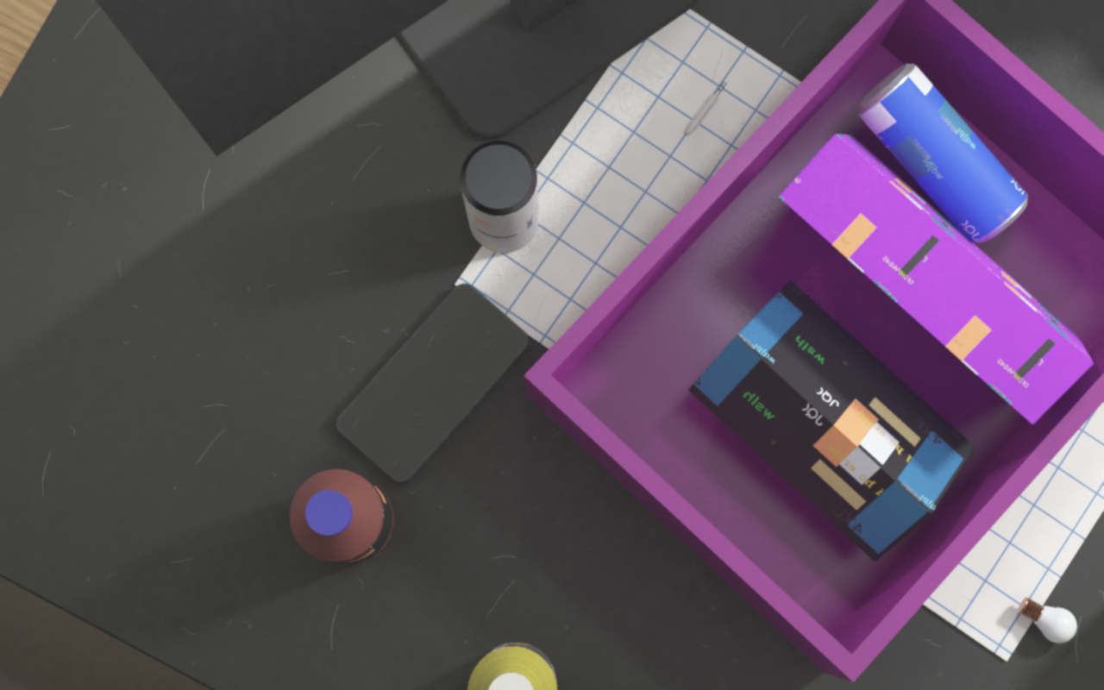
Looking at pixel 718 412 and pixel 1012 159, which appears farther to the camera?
pixel 1012 159

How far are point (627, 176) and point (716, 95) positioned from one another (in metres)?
0.093

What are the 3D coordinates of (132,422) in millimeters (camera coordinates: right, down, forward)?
(-315, 58, 1249)

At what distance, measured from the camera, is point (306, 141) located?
1280 mm

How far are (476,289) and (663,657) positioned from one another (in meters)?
0.307

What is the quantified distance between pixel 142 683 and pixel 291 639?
0.402 m

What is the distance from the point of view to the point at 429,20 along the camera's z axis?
1281mm

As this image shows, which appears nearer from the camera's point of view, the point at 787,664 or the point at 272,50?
the point at 272,50

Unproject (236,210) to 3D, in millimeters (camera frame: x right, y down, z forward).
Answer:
(-241, -103, 1272)

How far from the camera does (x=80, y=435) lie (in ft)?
4.092

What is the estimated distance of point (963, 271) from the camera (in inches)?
43.19

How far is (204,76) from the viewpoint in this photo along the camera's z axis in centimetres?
103.4

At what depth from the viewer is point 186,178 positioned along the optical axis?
1.276m

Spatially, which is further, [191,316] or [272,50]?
[191,316]

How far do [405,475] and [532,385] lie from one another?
14.8 cm

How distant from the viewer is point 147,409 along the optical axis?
125.0cm

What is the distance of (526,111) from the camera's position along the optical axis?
1270 mm
